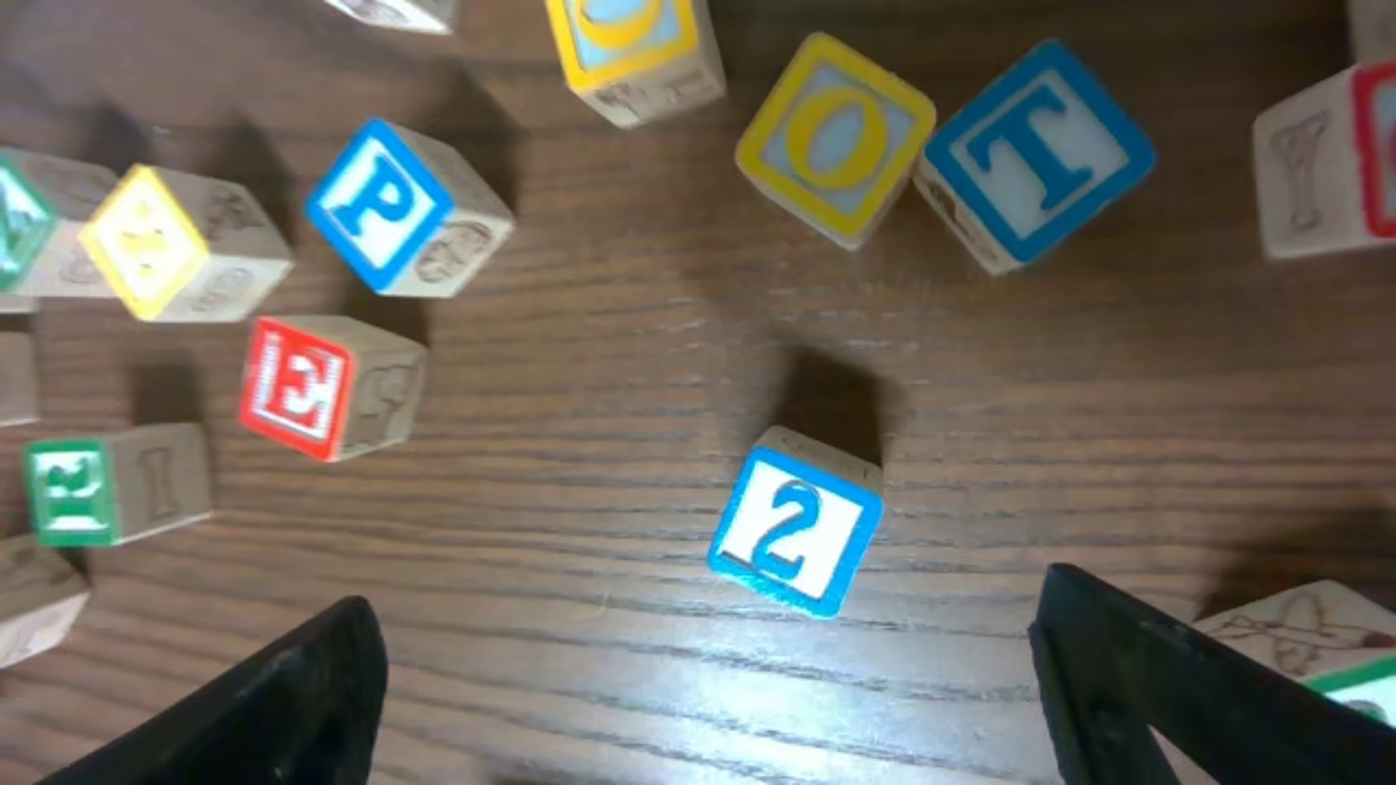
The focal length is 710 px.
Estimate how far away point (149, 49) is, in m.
0.212
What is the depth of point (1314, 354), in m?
0.147
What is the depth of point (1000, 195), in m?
0.131
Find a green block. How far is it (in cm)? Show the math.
Pixel: (70, 476)
Endpoints: (65, 440), (78, 546)
Apparent span = sqrt((78 - 65)**2 + (546 - 440)**2) = 107 px
Physical span ~ 3.0 cm
Depth = focal length * physical span / apparent span = 710 * 3.0 / 107 = 19.9 cm
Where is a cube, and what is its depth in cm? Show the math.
Pixel: (801, 515)
Endpoints: (733, 492), (864, 550)
Apparent span = sqrt((864 - 733)**2 + (550 - 492)**2) = 143 px
Physical span ~ 2.9 cm
Depth = focal length * physical span / apparent span = 710 * 2.9 / 143 = 14.4 cm
